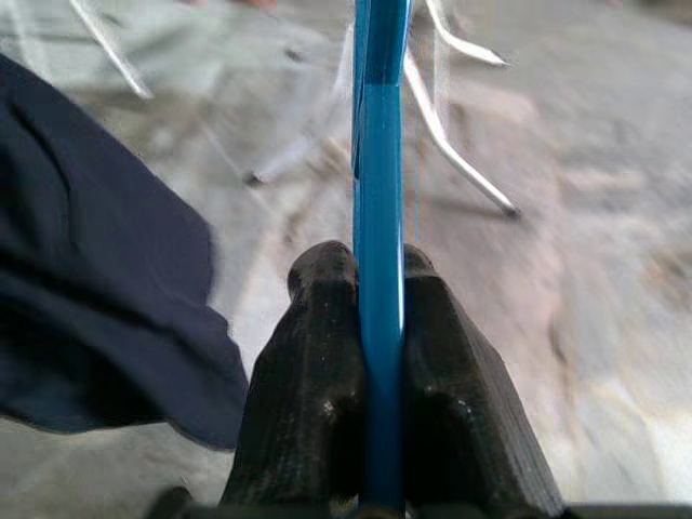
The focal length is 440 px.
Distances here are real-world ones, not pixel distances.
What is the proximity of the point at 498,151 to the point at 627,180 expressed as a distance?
29.8 cm

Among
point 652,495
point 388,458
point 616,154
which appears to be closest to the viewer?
point 388,458

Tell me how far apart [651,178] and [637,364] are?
470mm

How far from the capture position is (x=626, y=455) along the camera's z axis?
2.397ft

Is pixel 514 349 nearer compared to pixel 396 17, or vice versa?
pixel 396 17

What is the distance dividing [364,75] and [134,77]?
1316mm

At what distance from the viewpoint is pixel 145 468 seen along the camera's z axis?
2.389ft

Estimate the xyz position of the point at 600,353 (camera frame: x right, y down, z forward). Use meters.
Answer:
(0.479, 0.185, 0.819)

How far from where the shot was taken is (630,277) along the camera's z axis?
892mm

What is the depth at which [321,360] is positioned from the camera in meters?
0.058

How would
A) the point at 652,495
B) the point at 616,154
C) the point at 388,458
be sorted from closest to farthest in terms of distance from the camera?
the point at 388,458, the point at 652,495, the point at 616,154

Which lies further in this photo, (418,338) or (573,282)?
(573,282)

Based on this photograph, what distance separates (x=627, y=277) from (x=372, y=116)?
998 mm

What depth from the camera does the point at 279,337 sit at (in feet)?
0.213

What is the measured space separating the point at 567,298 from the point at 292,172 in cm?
66.8

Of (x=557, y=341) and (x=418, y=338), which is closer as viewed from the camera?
(x=418, y=338)

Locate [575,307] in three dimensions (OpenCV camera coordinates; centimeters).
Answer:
(45.5, 10.5, 86.3)

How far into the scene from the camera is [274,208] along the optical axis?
1.007m

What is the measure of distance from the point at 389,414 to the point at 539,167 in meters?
1.110

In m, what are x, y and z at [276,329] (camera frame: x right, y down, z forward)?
(-0.011, 0.011, 0.068)

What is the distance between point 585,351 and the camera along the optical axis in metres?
0.821

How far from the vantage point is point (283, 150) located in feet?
3.619

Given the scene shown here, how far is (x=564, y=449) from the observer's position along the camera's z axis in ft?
2.417
